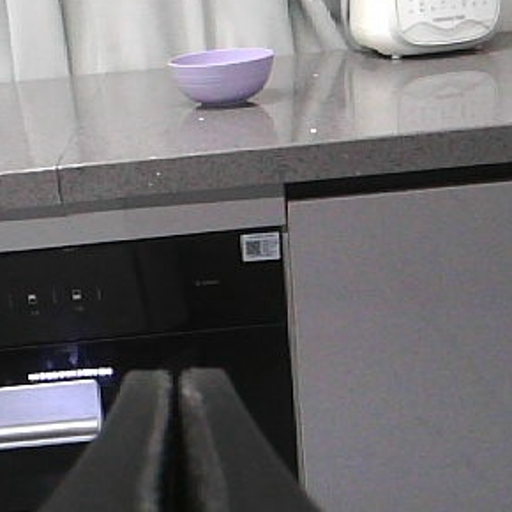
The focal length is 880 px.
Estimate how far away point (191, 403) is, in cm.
10.5
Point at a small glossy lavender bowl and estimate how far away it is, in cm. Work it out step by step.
Pixel: (216, 76)
Edge pixels: (175, 81), (268, 73)
Size in the image = √((268 - 175)² + (81 - 73)²) = 93 px
Real size ≈ 11.4 cm
Distance from the camera = focal length × real size / size in the image = 880 × 11.4 / 93 = 107.9 cm
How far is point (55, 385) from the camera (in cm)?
98.0
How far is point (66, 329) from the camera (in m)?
0.959
